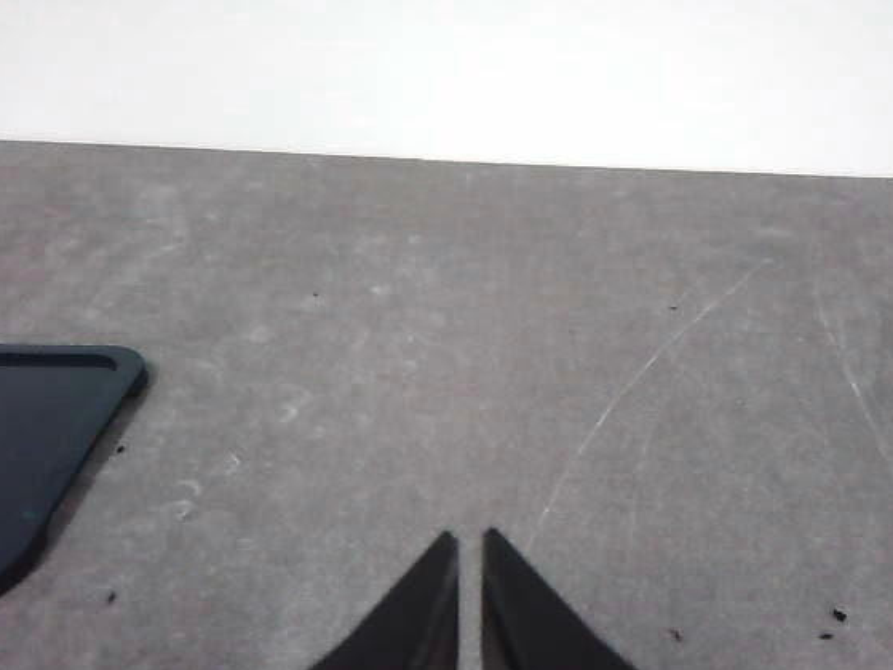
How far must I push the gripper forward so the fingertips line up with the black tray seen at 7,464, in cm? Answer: 16.5 cm
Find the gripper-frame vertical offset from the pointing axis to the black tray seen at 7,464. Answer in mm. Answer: 69 mm down
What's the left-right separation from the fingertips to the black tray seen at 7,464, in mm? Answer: 192 mm to the left
